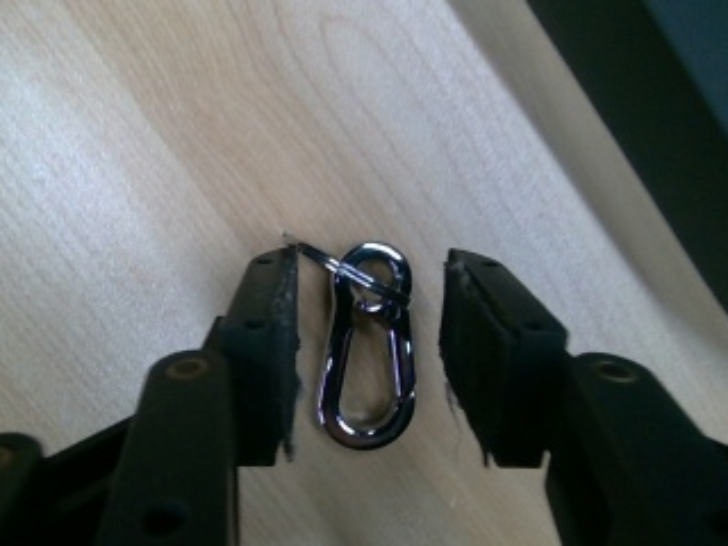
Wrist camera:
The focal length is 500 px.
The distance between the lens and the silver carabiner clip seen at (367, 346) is 0.120 metres.
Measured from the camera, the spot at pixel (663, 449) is 0.058 metres away.
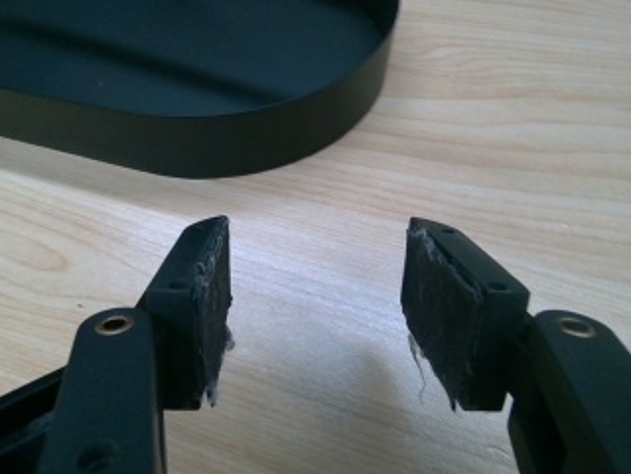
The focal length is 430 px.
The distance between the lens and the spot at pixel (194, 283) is 0.070 metres.
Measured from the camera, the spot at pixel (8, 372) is 0.115 metres away.
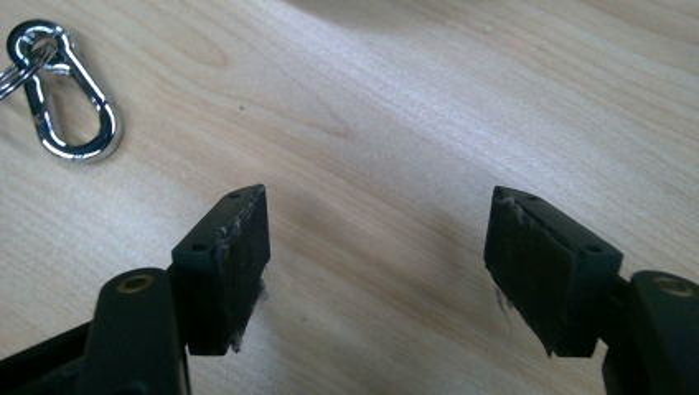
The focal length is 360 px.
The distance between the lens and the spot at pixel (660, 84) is 0.122 metres.
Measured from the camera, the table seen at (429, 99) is 0.121 metres away.
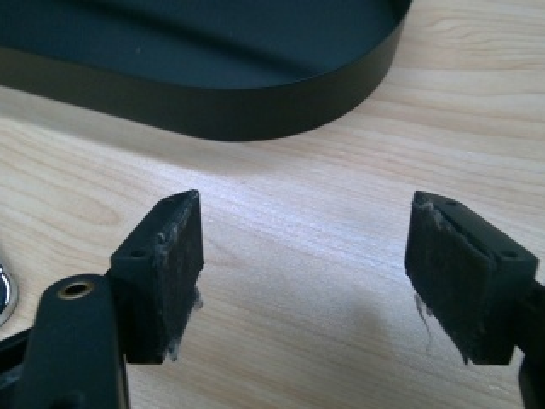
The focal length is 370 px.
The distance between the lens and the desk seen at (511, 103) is 0.162 metres.
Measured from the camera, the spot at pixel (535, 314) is 0.065 metres away.
